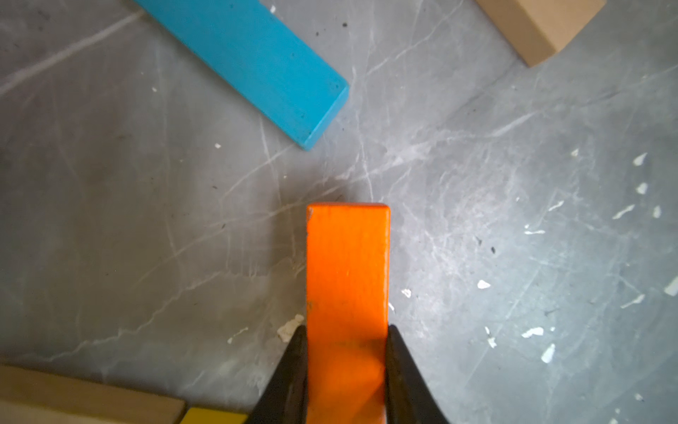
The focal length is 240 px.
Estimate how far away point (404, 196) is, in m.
0.11
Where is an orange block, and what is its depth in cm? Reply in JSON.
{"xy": [337, 324], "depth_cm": 7.6}
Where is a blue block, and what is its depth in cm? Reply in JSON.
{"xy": [236, 36], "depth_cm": 8.9}
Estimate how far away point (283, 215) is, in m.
0.11
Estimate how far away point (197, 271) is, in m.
0.11
